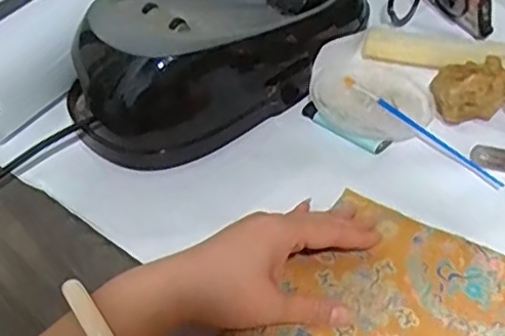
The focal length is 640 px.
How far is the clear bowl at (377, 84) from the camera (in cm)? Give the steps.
Edge pixels: (318, 54), (413, 137)
Real size ≈ 10.9 cm
Size in the image = √((413 - 318)² + (137 - 54)²) = 126 px
Depth = focal length × real size / size in the image = 640 × 10.9 / 126 = 55.4 cm
